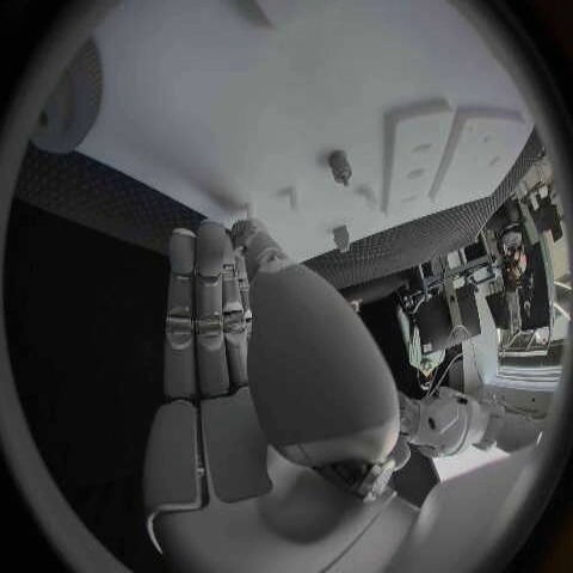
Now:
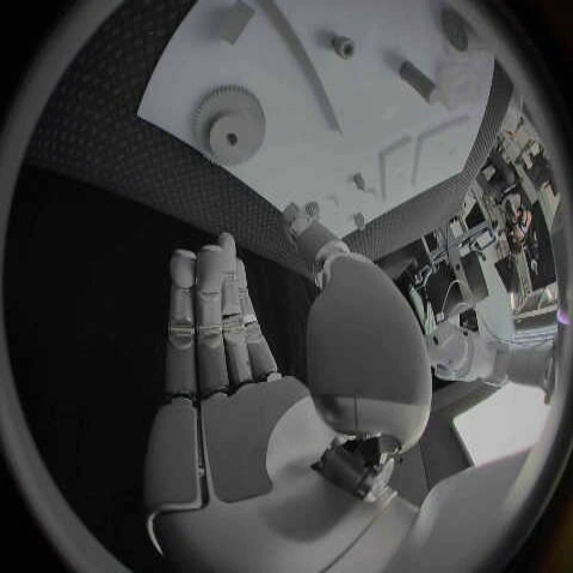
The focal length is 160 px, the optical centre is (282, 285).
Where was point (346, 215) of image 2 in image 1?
[317, 225]
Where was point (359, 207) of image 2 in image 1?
[341, 215]
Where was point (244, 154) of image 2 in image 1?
[79, 126]
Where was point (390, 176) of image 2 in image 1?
[401, 170]
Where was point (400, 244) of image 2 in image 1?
[395, 269]
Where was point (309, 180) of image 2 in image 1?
[231, 155]
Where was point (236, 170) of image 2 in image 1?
[98, 150]
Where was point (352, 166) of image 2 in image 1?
[324, 131]
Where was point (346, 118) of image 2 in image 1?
out of view
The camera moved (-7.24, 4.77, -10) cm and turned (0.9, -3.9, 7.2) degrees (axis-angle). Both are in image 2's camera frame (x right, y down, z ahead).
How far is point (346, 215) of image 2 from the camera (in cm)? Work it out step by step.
Same point in image 1: (317, 225)
Lens distortion: too large to triangulate
Depth by eye ≈ 28.6 cm
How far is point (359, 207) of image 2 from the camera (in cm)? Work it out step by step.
Same point in image 1: (341, 215)
Lens distortion: too large to triangulate
Depth by eye ≈ 27.0 cm
